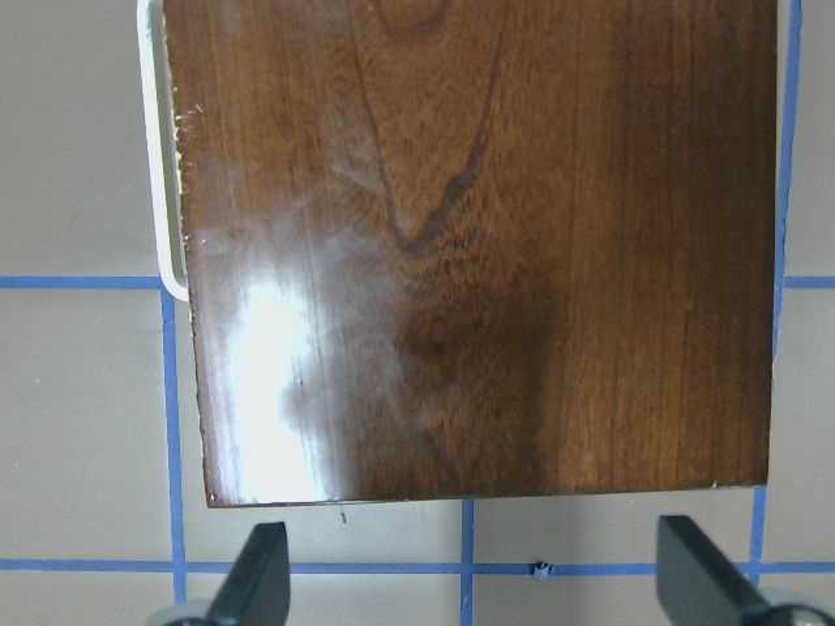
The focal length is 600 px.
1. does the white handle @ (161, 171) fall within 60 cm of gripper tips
yes
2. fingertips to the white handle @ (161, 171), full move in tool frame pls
14.9 cm left, 11.4 cm up, 16.8 cm forward
